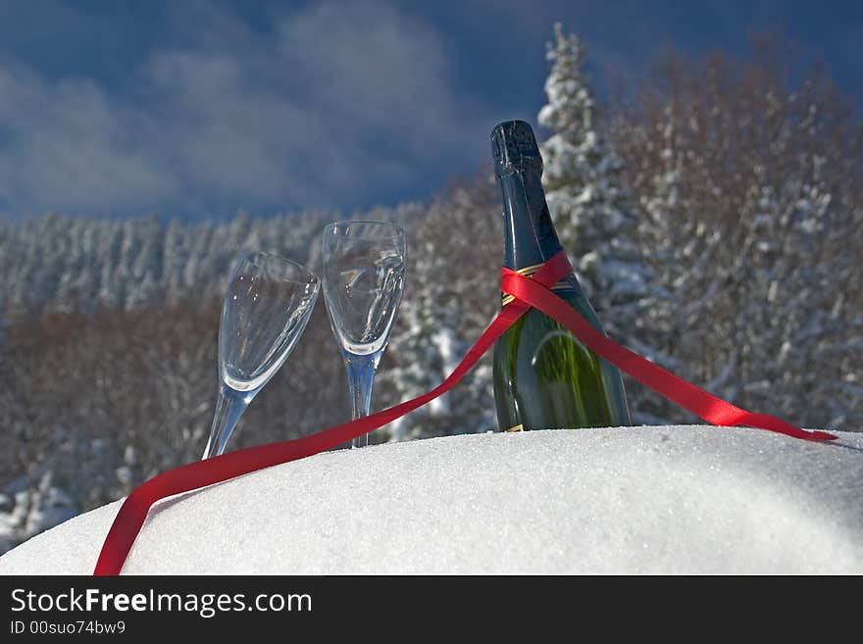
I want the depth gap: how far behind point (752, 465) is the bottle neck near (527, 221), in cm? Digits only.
33.0

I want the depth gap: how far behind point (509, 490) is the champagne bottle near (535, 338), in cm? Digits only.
35.5

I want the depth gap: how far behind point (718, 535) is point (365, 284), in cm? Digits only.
31.6

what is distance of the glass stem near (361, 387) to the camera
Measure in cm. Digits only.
89.9

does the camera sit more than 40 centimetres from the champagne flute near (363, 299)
yes

